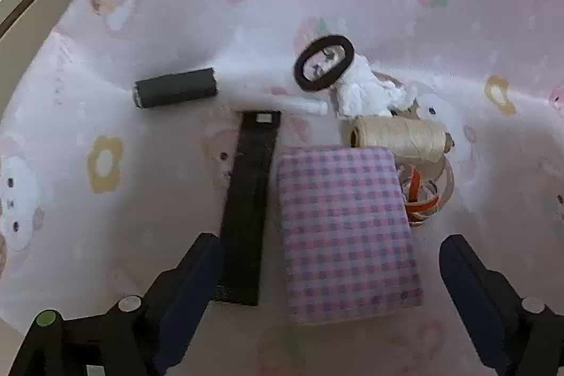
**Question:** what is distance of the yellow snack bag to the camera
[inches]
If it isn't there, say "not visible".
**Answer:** not visible

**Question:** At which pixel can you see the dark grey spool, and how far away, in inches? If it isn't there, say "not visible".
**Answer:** (175,88), 7 in

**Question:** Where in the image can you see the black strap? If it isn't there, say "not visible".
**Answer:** (249,204)

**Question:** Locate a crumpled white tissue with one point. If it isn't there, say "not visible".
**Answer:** (365,93)

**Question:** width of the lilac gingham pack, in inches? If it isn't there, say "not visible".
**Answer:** 2 in.

